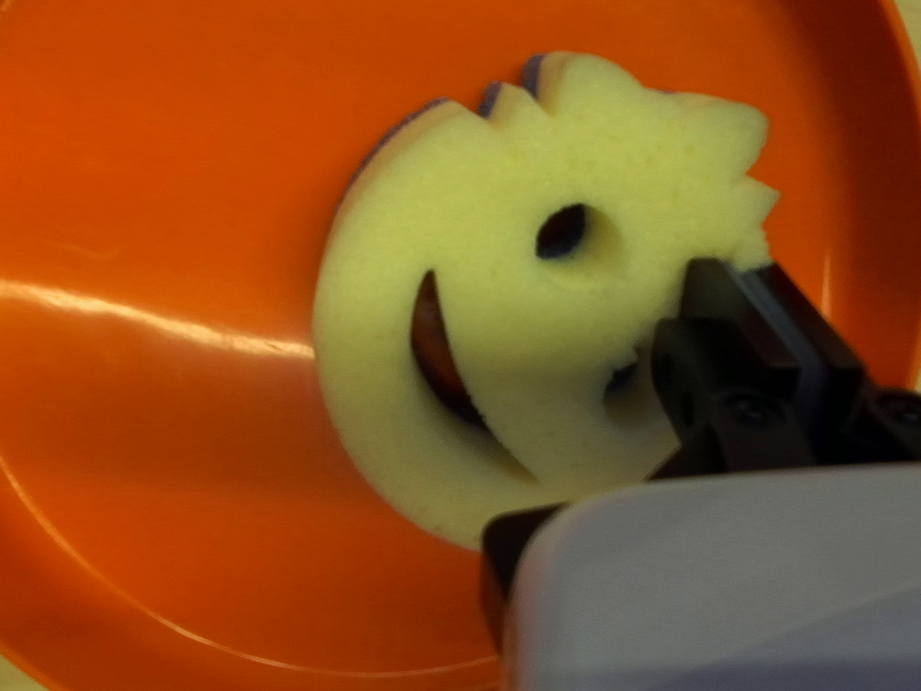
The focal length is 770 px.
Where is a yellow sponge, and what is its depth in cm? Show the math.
Position in the image: (455, 206)
Edges: (403, 514), (640, 84)
Size in pixels = sqrt((640 - 403)^2 + (514 - 84)^2) = 491 px
Actual size ≈ 10.2 cm
Depth = focal length * actual size / size in pixels = 770 * 10.2 / 491 = 16.0 cm
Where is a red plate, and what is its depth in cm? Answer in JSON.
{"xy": [96, 134], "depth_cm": 16.7}
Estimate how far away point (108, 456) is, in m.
0.187
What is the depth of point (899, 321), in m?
0.190
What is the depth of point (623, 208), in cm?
15.2
